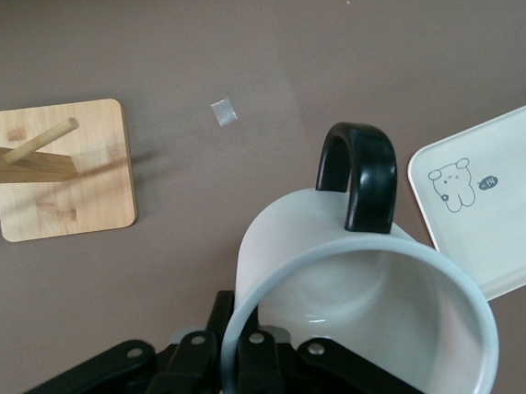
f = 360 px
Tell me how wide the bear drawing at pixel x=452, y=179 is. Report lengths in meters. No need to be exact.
Around 0.05 m across.

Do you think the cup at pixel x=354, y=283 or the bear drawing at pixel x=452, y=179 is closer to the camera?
The cup, by the look of it.

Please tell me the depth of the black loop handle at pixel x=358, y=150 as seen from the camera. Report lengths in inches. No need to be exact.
5 in from the camera.

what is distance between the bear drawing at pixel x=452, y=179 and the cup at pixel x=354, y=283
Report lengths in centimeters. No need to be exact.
Looks like 33 cm.

